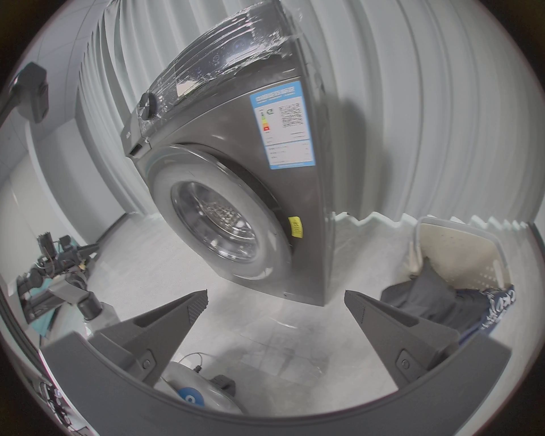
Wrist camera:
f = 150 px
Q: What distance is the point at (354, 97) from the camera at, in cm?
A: 47.5 cm
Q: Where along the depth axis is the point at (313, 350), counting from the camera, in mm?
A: 429 mm
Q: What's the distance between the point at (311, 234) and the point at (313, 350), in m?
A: 0.498 m
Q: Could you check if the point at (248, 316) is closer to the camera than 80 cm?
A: Yes
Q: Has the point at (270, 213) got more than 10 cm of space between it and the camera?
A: Yes
